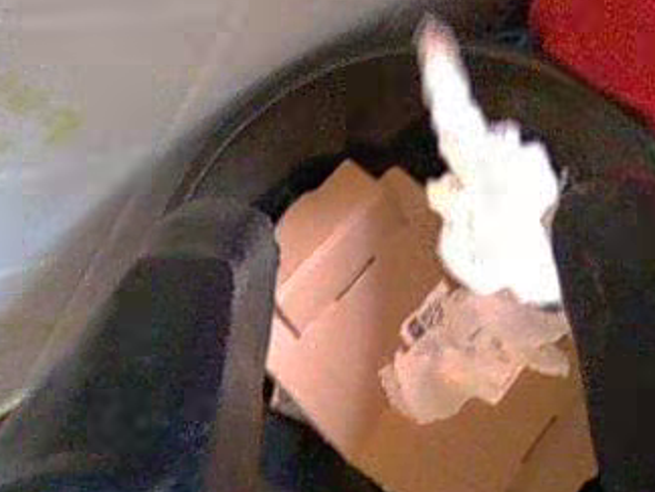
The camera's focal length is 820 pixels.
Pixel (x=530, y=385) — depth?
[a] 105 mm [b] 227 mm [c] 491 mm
[c]
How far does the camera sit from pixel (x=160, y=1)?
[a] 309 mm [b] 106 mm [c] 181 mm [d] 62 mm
[a]
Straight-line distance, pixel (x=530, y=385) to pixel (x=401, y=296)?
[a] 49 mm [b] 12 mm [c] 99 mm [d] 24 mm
[c]
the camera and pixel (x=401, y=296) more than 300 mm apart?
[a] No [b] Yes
[b]
